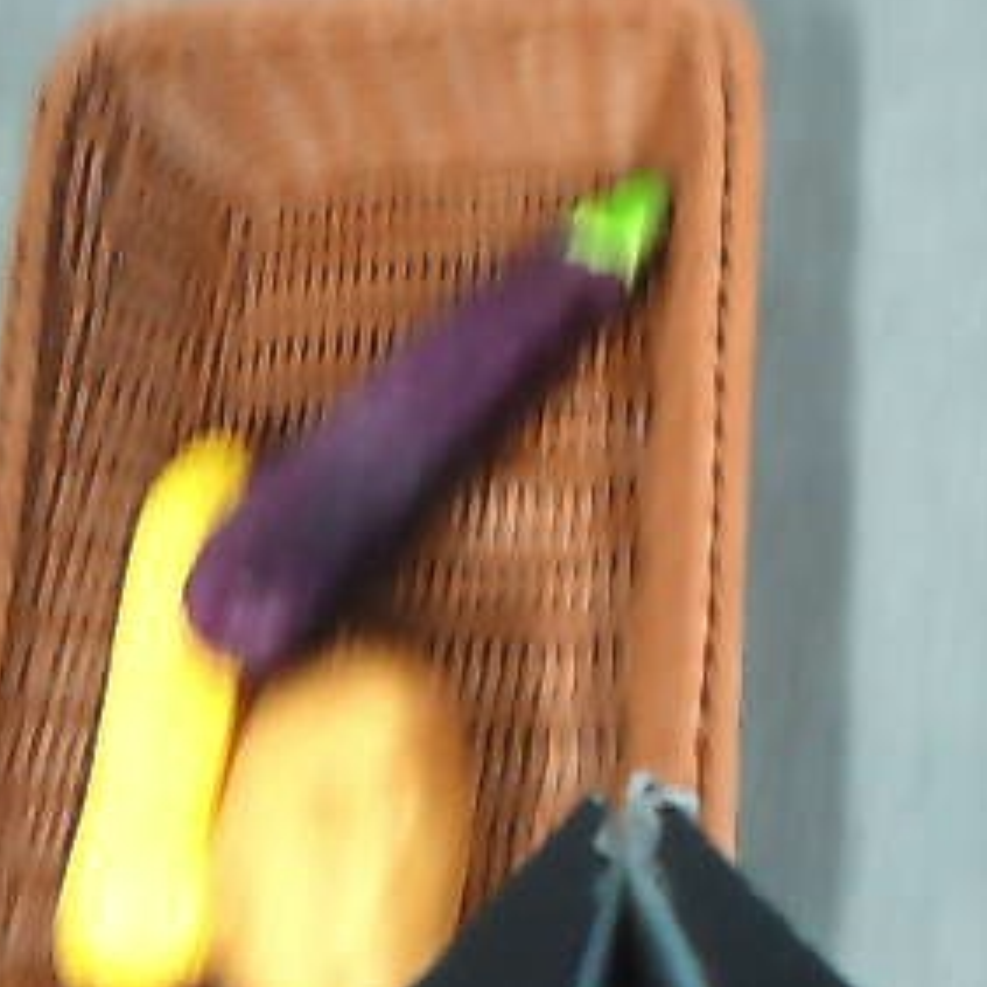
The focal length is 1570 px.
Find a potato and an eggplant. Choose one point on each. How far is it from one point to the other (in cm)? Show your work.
Potato: pixel (337, 852), depth ~ 35.4 cm
Eggplant: pixel (414, 421), depth ~ 38.4 cm
Difference in the image plane ~ 10.0 cm
Depth difference = 38.4 - 35.4 = 3.0 cm
Distance = sqrt(difference in the image plane**2 + depth difference**2) = sqrt(10.0**2 + 3.0**2) = 10.4 cm
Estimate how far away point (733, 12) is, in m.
0.388
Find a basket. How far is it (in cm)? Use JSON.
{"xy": [684, 393], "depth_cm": 39.0}
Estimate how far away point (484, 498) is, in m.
0.429
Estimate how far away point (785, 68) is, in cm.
45.8
